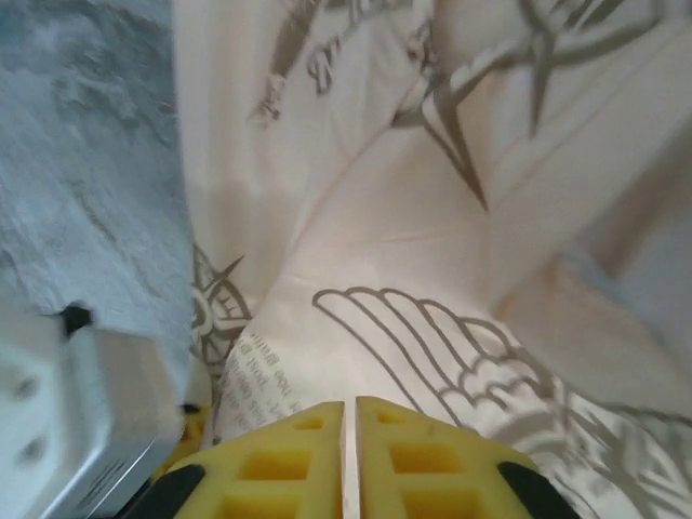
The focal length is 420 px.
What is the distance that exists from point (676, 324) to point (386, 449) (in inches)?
3.30

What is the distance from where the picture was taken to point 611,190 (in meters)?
0.10

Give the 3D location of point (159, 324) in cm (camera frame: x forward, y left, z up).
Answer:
(25.7, 11.5, -4.0)

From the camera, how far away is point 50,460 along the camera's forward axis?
0.336ft

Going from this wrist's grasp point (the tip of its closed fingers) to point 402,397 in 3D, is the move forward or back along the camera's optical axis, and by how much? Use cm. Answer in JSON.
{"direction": "forward", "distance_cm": 6.1}

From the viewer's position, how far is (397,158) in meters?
0.14

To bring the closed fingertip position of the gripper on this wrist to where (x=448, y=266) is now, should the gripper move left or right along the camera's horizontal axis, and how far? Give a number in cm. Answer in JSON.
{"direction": "right", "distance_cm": 3.2}

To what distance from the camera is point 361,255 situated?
15.5 cm

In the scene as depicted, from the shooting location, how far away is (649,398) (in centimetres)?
11.0

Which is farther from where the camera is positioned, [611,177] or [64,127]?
[64,127]

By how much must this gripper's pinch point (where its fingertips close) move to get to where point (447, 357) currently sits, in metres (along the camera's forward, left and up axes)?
(0.049, -0.033, 0.003)

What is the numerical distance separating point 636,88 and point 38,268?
1.413 feet

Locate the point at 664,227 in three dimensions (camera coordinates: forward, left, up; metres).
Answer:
(0.101, -0.077, 0.008)

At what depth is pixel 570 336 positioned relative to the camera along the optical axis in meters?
0.12

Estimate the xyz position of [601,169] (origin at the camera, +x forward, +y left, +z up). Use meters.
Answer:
(0.103, -0.062, 0.022)

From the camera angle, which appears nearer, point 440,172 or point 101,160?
point 440,172

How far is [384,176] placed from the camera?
0.14 meters

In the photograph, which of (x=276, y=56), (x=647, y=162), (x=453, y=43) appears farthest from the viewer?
(x=276, y=56)

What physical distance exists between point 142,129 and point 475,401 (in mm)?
212

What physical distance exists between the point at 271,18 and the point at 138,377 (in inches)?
5.15

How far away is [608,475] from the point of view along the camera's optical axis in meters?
0.12

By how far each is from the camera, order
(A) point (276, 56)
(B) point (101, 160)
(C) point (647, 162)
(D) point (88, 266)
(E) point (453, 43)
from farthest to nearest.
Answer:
(D) point (88, 266) → (B) point (101, 160) → (A) point (276, 56) → (E) point (453, 43) → (C) point (647, 162)

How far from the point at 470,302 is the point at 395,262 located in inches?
1.15

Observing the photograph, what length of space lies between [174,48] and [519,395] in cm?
20.6

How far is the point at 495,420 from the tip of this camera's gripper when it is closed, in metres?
0.06

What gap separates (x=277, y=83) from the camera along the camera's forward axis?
0.534ft

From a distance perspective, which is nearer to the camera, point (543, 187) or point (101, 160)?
point (543, 187)
